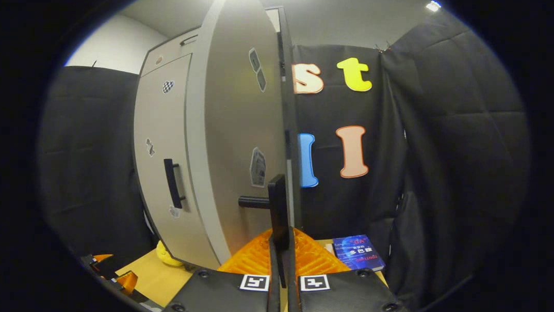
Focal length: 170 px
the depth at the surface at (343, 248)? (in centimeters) 55.6 centimeters
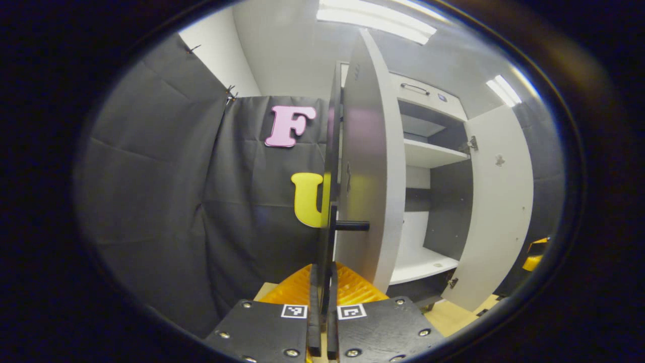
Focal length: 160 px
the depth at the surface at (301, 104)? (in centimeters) 39.9 centimeters
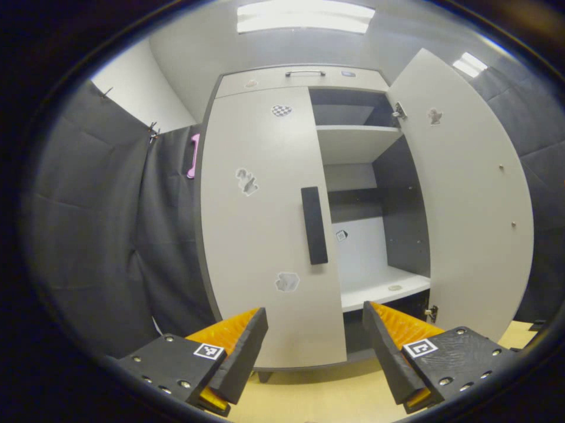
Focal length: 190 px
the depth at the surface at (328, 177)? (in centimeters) 63.3 centimeters
